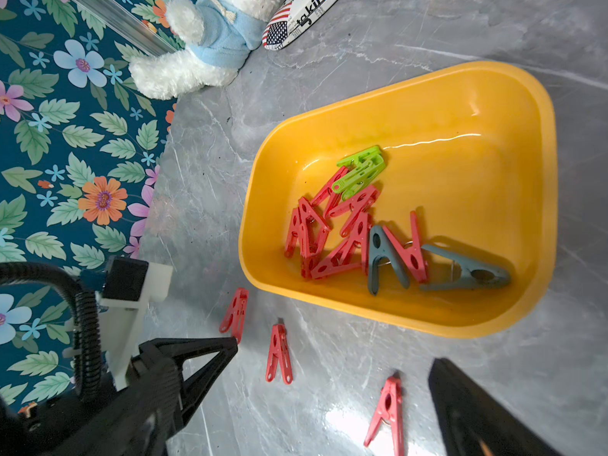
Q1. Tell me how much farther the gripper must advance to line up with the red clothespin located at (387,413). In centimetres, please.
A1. 5.9

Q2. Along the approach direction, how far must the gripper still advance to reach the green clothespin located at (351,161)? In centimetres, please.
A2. 21.4

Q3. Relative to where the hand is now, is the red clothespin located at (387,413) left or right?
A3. right

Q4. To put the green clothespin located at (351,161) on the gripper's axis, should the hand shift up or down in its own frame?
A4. up

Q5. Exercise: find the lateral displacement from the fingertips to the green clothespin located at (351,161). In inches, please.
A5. 2.3 to the right

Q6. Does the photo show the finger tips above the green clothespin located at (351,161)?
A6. no

